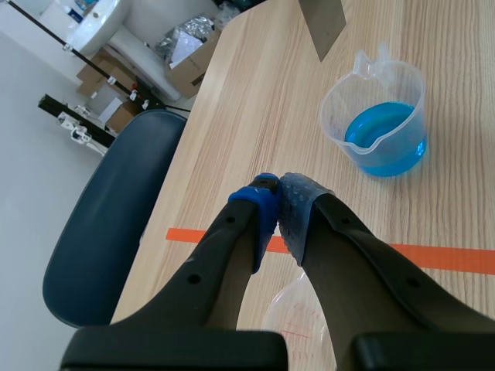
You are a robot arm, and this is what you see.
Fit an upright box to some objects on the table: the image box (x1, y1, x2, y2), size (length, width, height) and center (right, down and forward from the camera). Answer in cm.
clear plastic cup: [319, 43, 427, 176]; [9.7, 9.3, 8.7]; [13.6, -6.0, 30.3] cm

